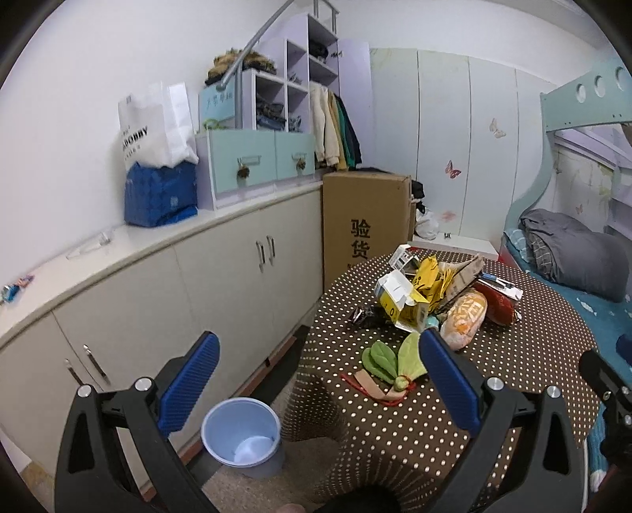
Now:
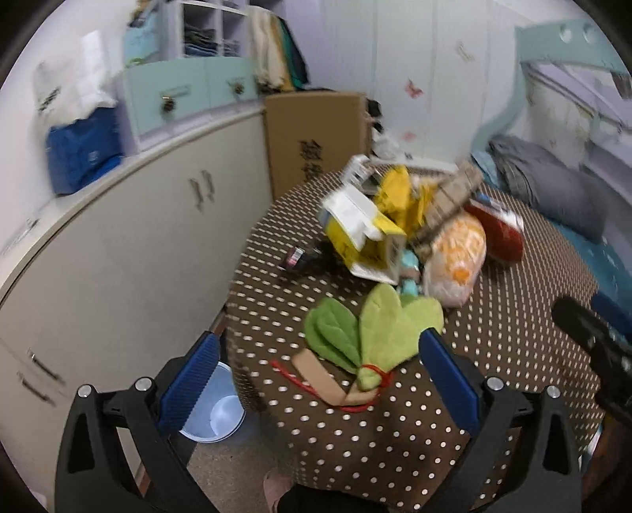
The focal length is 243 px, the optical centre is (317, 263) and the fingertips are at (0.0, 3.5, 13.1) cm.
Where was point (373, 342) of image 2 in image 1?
[405, 364]
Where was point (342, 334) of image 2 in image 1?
[386, 360]
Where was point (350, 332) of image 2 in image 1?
[391, 361]
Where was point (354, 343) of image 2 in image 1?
[394, 366]
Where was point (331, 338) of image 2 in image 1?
[379, 362]
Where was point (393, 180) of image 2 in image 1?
[426, 266]
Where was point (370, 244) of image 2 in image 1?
[407, 308]
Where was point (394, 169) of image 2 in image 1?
[428, 258]
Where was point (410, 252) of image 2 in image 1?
[434, 317]
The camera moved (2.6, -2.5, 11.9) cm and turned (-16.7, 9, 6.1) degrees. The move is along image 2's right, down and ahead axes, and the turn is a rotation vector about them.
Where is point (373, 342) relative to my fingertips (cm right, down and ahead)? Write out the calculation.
Same point in image 1: (405, 364)
Lens distortion: too large to triangulate
Depth ≈ 14.9 cm
Right of the camera ≈ 3.6 cm
Down from the camera ≈ 5.1 cm
From the fingertips = (right, down, depth) − fingertips = (3.6, 5.1, 14.9) − (0.0, 3.5, 13.1) = (3.6, 1.6, 1.8) cm
Between the fingers? no
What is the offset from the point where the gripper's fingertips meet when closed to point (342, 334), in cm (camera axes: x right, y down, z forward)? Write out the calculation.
Same point in image 1: (386, 360)
Lens distortion: too large to triangulate
Depth ≈ 16.7 cm
Right of the camera = (x − centre x) × depth ÷ focal length = (342 − 317) × 16.7 ÷ 243 = 1.7 cm
Down from the camera = (y − centre y) × depth ÷ focal length = (334 − 263) × 16.7 ÷ 243 = 4.9 cm
From the fingertips = (right, down, depth) − fingertips = (1.7, 4.9, 16.7) − (0.0, 3.5, 13.1) = (1.7, 1.4, 3.6) cm
Between the fingers? no
